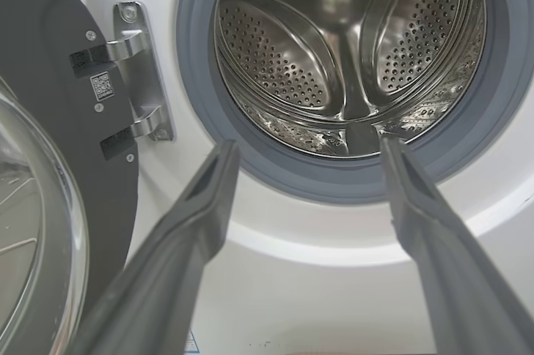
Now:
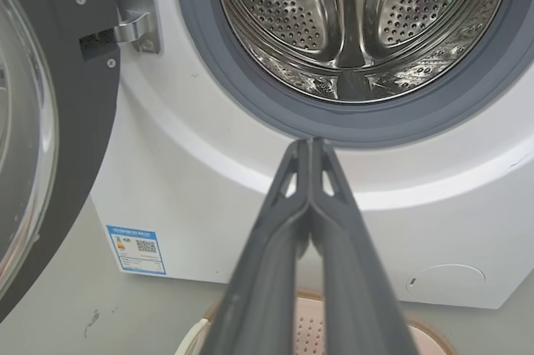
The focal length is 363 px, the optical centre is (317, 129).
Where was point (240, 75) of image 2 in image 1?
[249, 149]
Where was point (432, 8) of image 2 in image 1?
[425, 52]
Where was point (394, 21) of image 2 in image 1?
[391, 69]
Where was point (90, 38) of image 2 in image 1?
[110, 139]
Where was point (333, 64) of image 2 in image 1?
[339, 117]
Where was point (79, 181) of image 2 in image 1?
[109, 272]
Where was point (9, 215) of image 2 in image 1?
[49, 317]
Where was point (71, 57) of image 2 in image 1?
[94, 161]
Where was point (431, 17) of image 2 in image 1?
[426, 60]
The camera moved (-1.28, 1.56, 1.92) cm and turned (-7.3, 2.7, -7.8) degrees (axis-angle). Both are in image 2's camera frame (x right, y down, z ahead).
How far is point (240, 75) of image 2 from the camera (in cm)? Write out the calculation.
Same point in image 1: (249, 149)
Lens distortion: small
Corrected for the turn = (249, 149) rotated by (7.3, -2.7, 7.8) degrees = (232, 92)
Disparity in y = 92 − 75 = 17 px
Pixels from centre = 92 − 129 = -37 px
Depth = (focal length × move down − pixels from centre × move ahead) ÷ disparity = (363 × 1.56 − (-37) × 1.92) ÷ 17 = (566.28 − (-71.04)) ÷ 17 = 637.32 ÷ 17 = 37.5 cm
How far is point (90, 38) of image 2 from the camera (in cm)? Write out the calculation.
Same point in image 1: (110, 139)
Lens distortion: small
Corrected for the turn = (110, 139) rotated by (7.3, -2.7, 7.8) degrees = (88, 62)
Disparity in y = 62 − 38 = 24 px
Pixels from centre = 62 − 129 = -67 px
Depth = (focal length × move down − pixels from centre × move ahead) ÷ disparity = (363 × 1.56 − (-67) × 1.92) ÷ 24 = (566.28 − (-128.64)) ÷ 24 = 694.92 ÷ 24 = 29.0 cm
